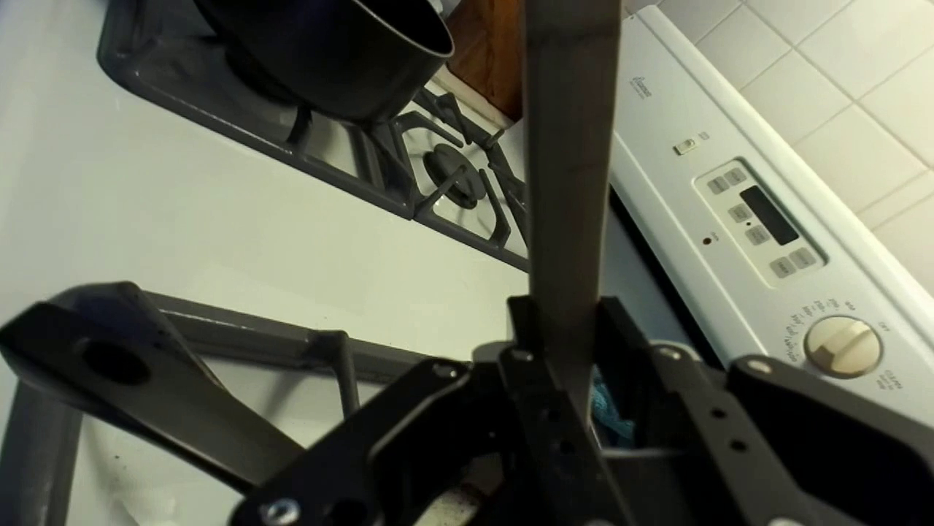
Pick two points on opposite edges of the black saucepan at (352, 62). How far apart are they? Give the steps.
Actual size ≈ 14.5 cm
Endpoints: (231, 62), (444, 62)
Size in the image = 444 − 231 = 213 px
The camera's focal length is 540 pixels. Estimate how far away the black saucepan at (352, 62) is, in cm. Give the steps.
Distance = focal length × actual size ÷ size in the image = 540 × 14.5 ÷ 213 = 36.8 cm
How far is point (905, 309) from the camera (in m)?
0.435
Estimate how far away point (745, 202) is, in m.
0.539
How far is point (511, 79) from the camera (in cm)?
79.3
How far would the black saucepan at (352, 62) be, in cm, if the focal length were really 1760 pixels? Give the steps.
Distance = focal length × actual size ÷ size in the image = 1760 × 14.5 ÷ 213 = 119.8 cm
